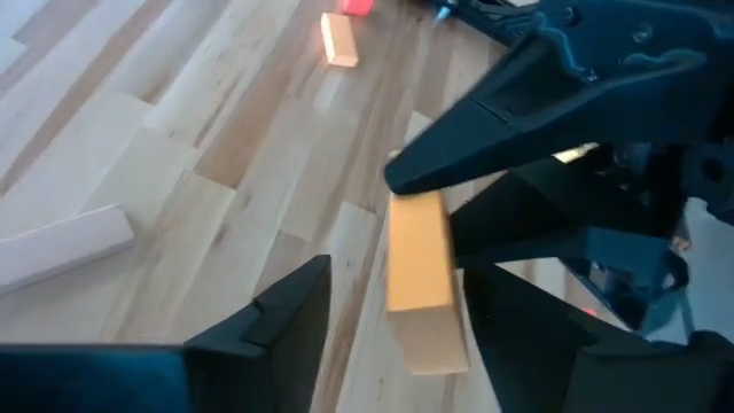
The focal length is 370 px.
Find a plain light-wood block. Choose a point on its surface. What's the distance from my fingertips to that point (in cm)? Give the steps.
Where the fingertips would meet: at (404, 275), depth ~ 11.0 cm
Plain light-wood block: at (57, 247), depth ~ 24.8 cm
Ahead = object depth - fingertip depth = 24.8 - 11.0 = 13.8 cm
Right of the fingertips ~ -22.0 cm
Down from the fingertips ~ 0.6 cm
Total distance = sqrt(ahead**2 + right**2 + down**2) = sqrt(13.8**2 + (-22.0)**2 + 0.6**2) = 26.0 cm
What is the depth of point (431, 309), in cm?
8.1
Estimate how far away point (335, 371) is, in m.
0.287
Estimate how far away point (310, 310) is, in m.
0.077
